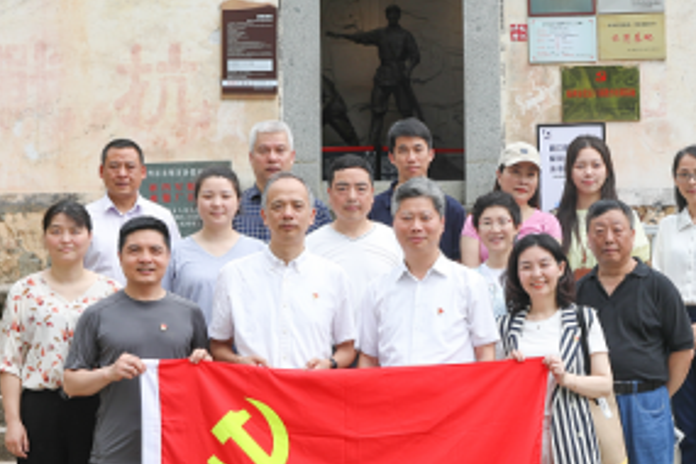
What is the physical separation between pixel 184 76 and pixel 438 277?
625 centimetres

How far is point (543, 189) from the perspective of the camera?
10.5m

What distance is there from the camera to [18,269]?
1086 centimetres

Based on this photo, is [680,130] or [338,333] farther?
[680,130]

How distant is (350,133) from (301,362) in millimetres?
11189

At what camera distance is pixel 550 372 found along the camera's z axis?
15.9 ft

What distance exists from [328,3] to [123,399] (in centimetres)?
1201

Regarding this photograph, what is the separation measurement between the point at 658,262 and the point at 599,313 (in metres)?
0.77

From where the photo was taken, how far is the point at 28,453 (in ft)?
16.8

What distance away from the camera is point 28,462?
5.14 m

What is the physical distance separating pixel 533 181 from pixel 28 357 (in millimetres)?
2266

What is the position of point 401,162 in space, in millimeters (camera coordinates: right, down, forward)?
(233, -301, 5652)

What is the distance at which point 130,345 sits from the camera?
16.1 ft

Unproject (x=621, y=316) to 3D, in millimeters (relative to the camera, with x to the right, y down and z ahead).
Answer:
(1063, 328, 5050)

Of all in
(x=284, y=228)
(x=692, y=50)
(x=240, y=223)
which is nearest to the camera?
(x=284, y=228)

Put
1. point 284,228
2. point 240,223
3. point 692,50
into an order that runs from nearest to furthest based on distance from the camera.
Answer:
point 284,228, point 240,223, point 692,50

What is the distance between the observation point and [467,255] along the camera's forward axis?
555 centimetres

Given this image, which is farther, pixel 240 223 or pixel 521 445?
pixel 240 223

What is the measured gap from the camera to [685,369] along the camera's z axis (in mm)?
5151

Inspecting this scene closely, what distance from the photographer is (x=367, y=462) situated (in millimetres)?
4977

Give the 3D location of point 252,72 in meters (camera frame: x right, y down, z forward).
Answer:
(-0.77, -1.31, 10.77)

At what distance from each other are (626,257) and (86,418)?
216 centimetres

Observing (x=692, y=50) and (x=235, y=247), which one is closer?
(x=235, y=247)
